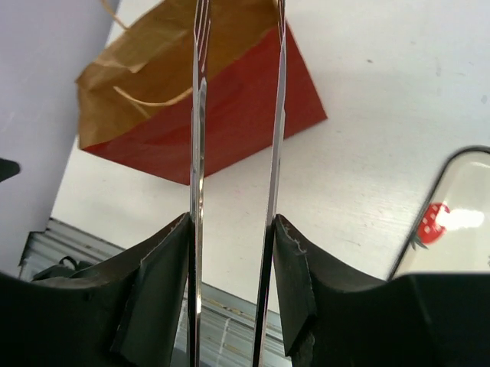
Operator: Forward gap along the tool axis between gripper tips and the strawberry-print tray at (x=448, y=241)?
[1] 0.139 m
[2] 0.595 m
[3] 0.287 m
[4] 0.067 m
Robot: 1
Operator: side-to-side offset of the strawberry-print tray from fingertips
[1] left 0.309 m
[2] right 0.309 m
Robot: 2
